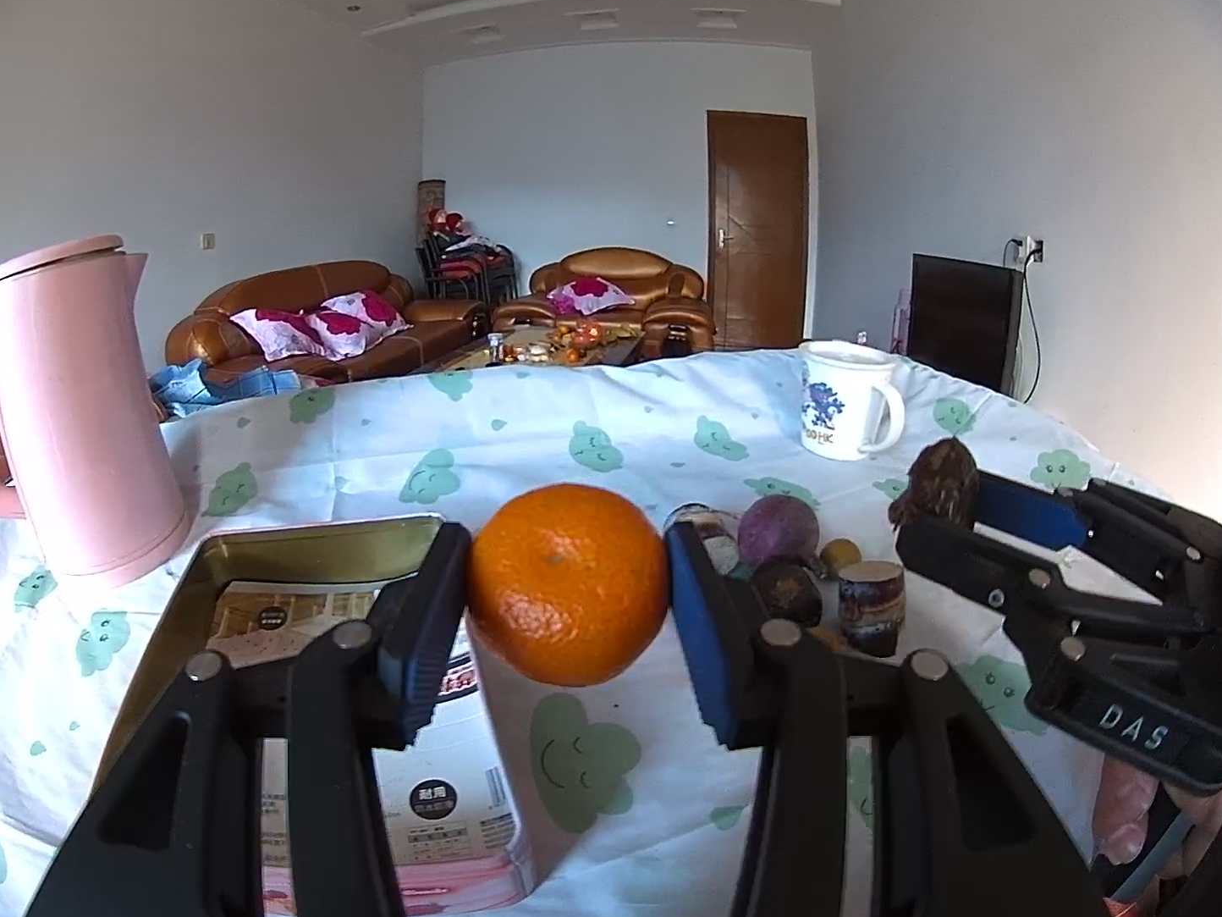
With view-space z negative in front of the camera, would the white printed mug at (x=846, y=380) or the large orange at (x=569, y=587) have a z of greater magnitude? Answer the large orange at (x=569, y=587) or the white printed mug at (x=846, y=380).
the white printed mug
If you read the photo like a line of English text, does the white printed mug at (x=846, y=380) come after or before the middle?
after
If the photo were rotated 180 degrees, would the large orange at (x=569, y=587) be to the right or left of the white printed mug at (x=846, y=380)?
right
